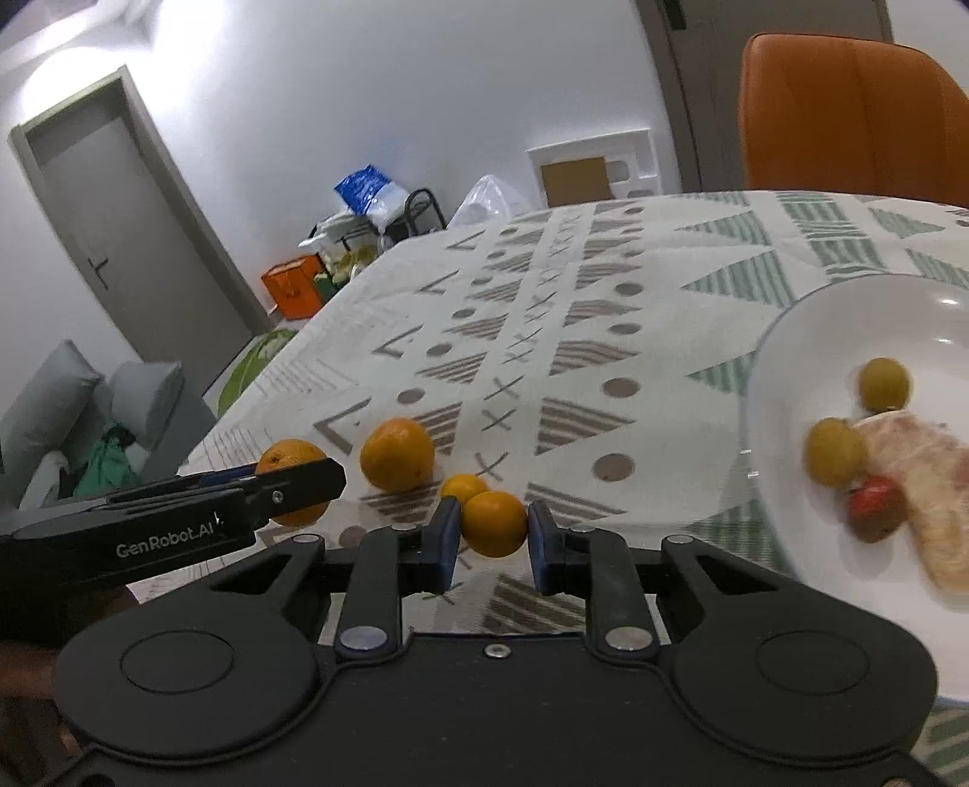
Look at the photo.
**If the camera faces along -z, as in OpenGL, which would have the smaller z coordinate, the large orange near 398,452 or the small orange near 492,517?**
The large orange

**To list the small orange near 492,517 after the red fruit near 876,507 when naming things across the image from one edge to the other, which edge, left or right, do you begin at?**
Right

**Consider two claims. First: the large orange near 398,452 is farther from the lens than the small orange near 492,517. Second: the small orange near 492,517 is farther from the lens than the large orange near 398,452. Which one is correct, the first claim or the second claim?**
The first claim

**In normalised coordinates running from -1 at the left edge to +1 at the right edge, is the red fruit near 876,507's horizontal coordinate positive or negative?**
Positive

